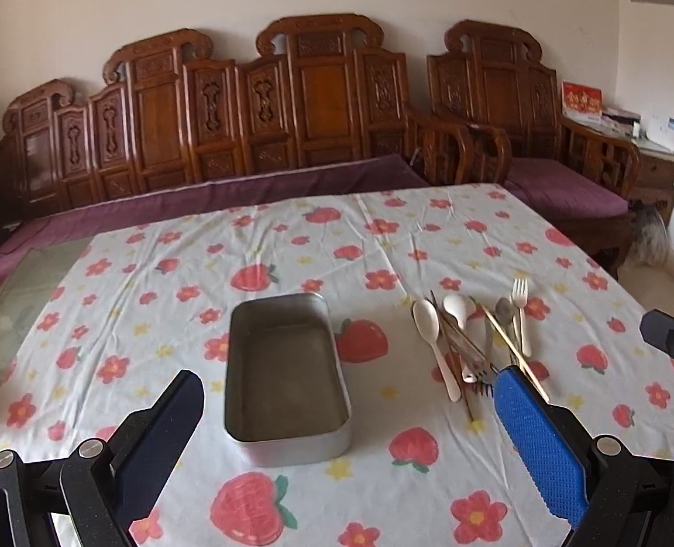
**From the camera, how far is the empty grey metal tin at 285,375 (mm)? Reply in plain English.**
The camera sees the empty grey metal tin at 285,375 at a depth of 416 millimeters.

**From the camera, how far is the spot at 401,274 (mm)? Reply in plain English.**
The camera sees the spot at 401,274 at a depth of 575 millimeters.

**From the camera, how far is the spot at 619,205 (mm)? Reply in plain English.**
The camera sees the spot at 619,205 at a depth of 1005 millimeters.

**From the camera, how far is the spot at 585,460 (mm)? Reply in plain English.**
The camera sees the spot at 585,460 at a depth of 60 millimeters.

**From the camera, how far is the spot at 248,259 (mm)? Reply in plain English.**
The camera sees the spot at 248,259 at a depth of 640 millimeters.

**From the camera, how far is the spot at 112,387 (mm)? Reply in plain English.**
The camera sees the spot at 112,387 at a depth of 398 millimeters.

